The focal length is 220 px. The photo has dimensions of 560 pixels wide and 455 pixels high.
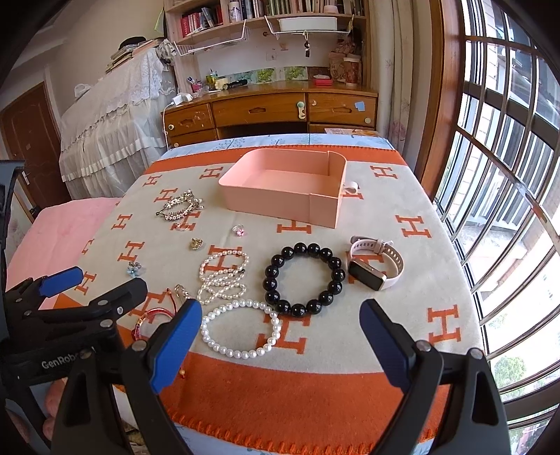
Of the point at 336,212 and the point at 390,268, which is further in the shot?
the point at 336,212

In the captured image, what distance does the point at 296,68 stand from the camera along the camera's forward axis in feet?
3.61

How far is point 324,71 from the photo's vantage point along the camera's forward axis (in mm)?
1077

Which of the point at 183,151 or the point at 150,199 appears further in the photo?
the point at 183,151

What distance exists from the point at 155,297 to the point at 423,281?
1.063 feet

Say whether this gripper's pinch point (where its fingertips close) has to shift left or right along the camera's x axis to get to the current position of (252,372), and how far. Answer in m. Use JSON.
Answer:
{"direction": "left", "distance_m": 0.027}

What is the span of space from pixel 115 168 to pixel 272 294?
5.321 feet

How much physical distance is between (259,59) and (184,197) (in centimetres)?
137.0

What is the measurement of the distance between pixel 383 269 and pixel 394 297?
1.45 inches

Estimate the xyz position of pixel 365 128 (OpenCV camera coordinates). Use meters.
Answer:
(0.416, -0.553, 0.888)

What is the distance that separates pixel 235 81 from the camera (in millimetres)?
1136

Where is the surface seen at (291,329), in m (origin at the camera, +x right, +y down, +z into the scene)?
(0.010, 0.084, 0.193)

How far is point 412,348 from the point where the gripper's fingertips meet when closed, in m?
0.08

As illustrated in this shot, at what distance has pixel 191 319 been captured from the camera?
97 millimetres

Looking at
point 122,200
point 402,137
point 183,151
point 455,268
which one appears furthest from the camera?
point 402,137

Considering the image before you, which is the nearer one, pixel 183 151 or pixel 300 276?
pixel 300 276

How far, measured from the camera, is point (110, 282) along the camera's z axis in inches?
9.71

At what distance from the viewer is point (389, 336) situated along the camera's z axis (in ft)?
0.25

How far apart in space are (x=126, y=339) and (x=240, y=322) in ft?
0.49

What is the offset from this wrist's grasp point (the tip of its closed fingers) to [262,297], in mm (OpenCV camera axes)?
(-20, 22, 89)

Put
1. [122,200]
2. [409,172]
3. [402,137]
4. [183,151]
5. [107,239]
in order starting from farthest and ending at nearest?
[402,137] > [183,151] > [122,200] > [409,172] > [107,239]

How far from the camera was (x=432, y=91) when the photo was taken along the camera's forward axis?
499mm

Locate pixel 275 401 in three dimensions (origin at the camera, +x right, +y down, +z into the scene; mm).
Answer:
(-4, 137, 147)

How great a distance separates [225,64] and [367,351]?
1.73 meters

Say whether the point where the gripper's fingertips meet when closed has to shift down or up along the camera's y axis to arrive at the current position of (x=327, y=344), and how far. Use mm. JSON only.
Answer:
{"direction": "down", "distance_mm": 59}

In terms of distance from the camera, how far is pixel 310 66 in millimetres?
1068

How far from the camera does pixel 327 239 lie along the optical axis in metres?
0.26
